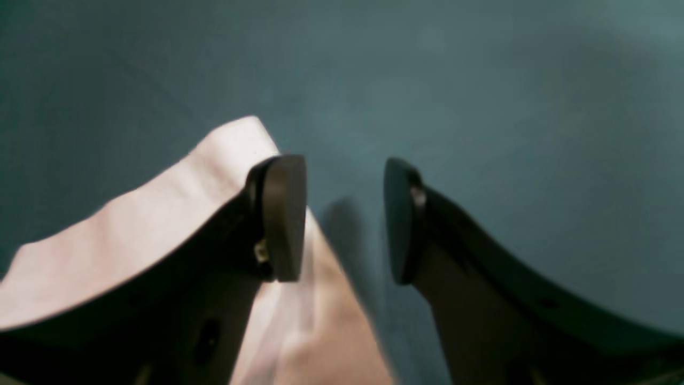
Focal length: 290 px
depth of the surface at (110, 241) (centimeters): 17.0
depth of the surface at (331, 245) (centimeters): 14.4
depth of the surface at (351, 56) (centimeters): 16.5
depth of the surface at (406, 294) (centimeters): 13.2
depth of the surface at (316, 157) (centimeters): 15.6
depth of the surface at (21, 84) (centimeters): 22.0
